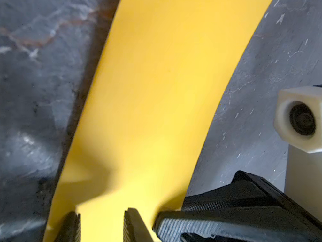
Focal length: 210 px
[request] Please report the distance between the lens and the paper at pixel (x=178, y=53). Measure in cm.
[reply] 9.3 centimeters.
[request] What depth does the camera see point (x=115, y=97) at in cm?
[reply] 7.7 centimeters.
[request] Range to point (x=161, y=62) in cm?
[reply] 8.8 centimeters.
